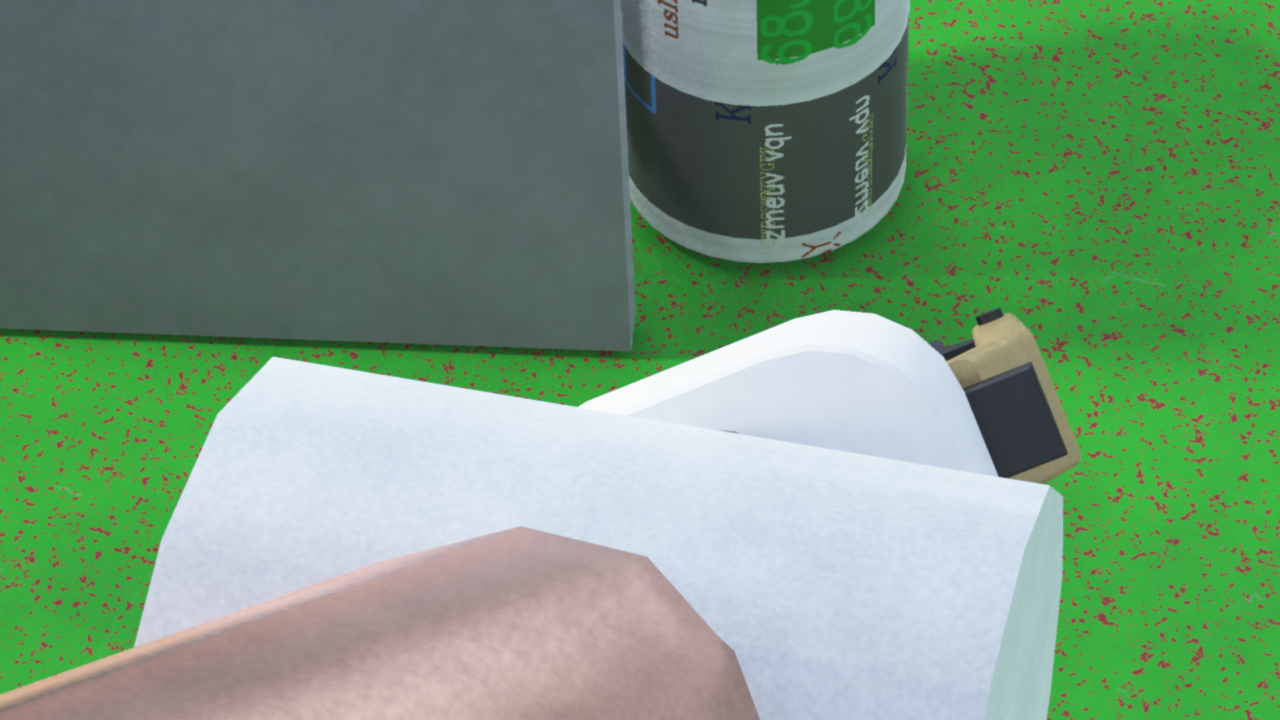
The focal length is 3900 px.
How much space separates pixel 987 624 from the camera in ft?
1.205

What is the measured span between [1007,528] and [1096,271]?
643mm

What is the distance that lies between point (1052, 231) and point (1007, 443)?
0.443 meters

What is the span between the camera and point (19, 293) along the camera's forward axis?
0.999m

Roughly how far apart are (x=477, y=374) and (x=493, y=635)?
2.186 feet

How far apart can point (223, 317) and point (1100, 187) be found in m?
0.234

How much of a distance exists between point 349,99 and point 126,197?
0.226 feet

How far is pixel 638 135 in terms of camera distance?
3.298 feet

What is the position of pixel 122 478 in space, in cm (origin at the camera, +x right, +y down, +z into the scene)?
(-12.9, 3.0, 97.5)

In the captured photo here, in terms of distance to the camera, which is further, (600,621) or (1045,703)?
(1045,703)

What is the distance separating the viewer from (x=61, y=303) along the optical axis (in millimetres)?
1000

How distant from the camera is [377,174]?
958mm

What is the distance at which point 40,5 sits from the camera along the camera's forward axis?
3.043 feet

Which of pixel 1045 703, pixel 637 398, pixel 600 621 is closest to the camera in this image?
pixel 600 621

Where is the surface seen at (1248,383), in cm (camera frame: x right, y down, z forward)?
(15.4, 0.6, 98.5)

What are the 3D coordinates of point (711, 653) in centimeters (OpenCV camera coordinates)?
(0.7, 2.7, 36.2)

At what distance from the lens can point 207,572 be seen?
37.7 cm

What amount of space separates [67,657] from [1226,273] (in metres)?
0.314

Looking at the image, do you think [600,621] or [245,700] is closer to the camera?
[245,700]

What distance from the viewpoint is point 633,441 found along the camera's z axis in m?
0.391

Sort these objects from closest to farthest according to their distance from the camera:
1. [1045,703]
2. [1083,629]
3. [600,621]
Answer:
[600,621]
[1045,703]
[1083,629]

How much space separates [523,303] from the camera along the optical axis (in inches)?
38.83
